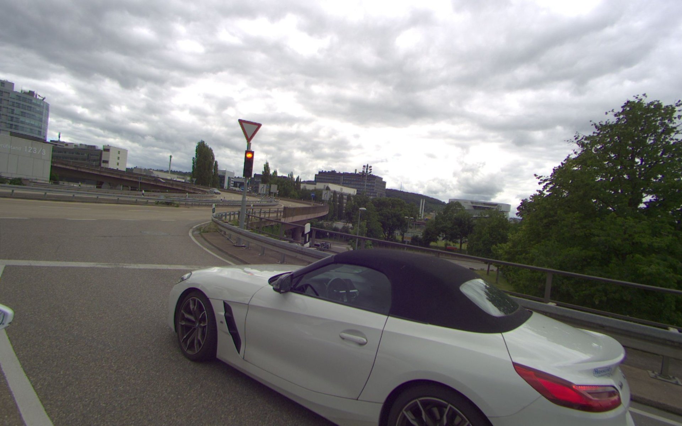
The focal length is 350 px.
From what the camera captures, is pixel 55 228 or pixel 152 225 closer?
pixel 55 228

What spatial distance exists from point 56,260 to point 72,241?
2.82 meters

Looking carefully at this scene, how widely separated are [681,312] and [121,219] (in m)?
24.4

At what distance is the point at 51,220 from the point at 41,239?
577cm

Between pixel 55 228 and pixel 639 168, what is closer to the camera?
pixel 55 228

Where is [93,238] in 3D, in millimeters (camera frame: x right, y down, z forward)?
(-7364, 439, 10370)

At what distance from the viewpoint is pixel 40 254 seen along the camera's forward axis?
24.0ft

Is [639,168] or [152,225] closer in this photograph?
[639,168]

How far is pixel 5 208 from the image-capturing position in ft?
51.8

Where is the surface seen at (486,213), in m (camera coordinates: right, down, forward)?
(24.93, -1.53, 60.90)

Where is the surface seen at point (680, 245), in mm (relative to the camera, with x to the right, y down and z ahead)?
(11906, 771, 12362)

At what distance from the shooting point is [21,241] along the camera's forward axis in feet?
27.5

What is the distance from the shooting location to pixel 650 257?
43.5 ft

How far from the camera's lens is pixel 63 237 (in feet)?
31.8

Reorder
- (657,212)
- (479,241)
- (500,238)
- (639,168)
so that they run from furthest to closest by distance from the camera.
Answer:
(479,241)
(500,238)
(657,212)
(639,168)

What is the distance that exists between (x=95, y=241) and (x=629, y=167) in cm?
2167

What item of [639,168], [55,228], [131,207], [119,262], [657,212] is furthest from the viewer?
[131,207]

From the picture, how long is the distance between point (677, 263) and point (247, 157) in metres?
14.8

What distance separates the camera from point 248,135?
12.5m

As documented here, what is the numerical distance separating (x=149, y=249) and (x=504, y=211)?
169 ft

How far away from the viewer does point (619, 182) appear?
14454 mm

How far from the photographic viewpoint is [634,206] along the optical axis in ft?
49.0

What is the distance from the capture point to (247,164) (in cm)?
1211
